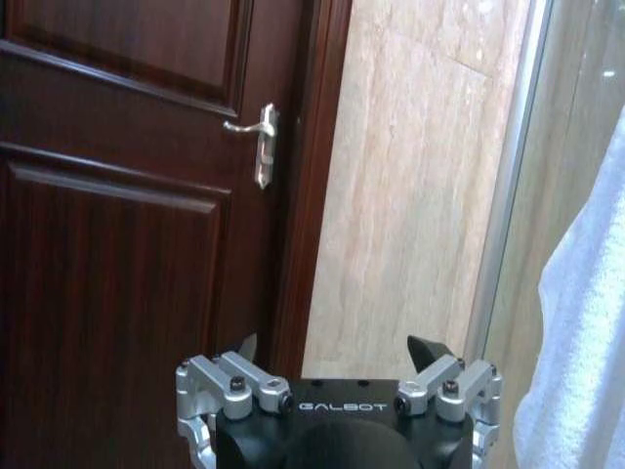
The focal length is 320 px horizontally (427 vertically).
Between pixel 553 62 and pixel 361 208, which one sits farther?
pixel 553 62

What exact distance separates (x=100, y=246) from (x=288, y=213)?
0.391 meters

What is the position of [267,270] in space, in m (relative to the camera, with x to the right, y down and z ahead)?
(-0.122, 0.058, 0.761)

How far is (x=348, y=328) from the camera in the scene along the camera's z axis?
2.444 feet

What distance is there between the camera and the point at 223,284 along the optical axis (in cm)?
73.8

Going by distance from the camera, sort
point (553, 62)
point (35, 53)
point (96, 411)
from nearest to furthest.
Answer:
point (35, 53)
point (96, 411)
point (553, 62)

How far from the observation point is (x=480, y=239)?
85.5 centimetres

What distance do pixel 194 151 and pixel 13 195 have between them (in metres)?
0.329

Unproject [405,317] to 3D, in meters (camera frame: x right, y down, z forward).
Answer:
(0.220, 0.149, 0.796)

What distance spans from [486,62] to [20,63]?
3.259 ft

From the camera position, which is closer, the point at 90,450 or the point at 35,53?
the point at 35,53

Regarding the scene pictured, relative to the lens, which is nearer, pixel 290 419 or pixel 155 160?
pixel 290 419

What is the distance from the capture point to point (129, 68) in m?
0.627

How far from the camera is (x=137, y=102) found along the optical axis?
0.637m

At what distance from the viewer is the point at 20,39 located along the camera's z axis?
0.569 metres

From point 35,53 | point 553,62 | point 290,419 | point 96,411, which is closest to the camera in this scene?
point 290,419

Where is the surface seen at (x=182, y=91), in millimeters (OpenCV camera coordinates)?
(-285, -231, 662)

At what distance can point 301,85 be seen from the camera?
26.81 inches

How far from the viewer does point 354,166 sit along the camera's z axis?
0.705 meters

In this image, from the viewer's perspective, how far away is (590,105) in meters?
0.943

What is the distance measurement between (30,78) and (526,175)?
3.707 feet

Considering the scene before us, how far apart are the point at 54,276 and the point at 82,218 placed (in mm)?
102

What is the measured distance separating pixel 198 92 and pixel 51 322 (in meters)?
0.463
